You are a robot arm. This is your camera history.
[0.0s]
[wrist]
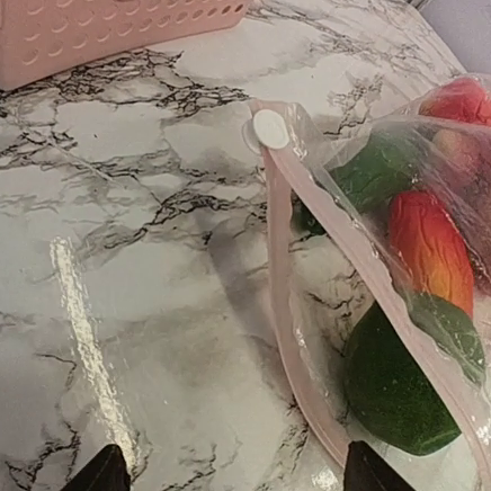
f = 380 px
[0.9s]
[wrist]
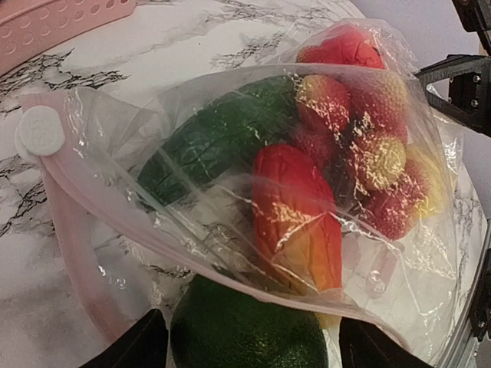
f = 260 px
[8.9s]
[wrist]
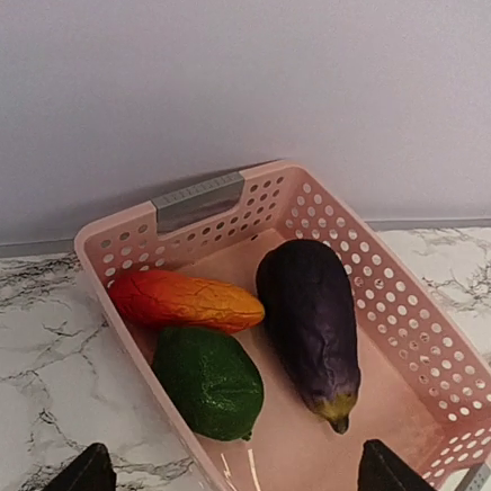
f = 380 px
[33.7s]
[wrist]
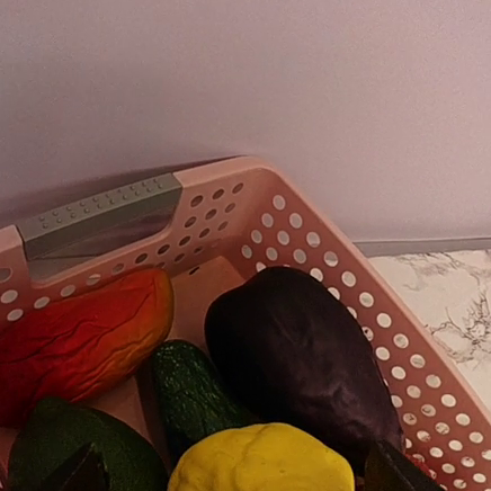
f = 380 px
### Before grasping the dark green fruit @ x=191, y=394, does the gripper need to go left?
Yes.

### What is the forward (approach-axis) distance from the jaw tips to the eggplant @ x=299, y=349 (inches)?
2.9 inches.

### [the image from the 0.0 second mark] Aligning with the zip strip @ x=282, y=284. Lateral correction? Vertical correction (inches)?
Right 0.9 inches, then up 0.2 inches.

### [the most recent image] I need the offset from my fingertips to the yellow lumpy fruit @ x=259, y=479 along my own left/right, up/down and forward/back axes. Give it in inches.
Right 0.3 inches, then down 0.6 inches, then forward 0.2 inches.

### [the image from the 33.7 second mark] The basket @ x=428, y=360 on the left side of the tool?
No.

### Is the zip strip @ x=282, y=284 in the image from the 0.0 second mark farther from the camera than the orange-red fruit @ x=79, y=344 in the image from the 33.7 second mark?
Yes.

